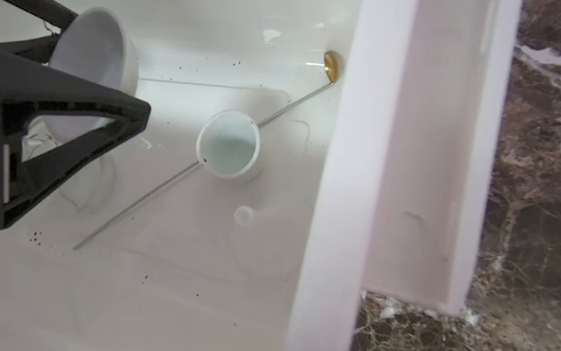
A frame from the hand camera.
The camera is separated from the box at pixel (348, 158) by 8.9 cm.
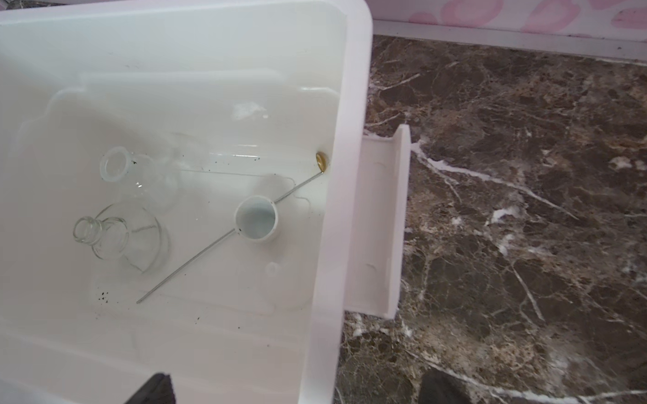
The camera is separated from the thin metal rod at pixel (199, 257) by 32.2 cm.
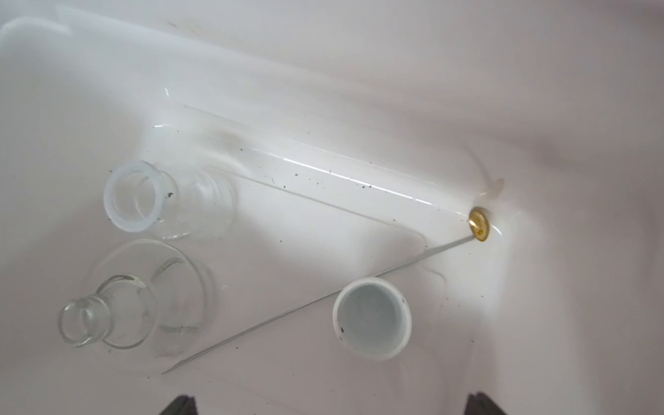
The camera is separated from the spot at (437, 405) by 21.4 cm.
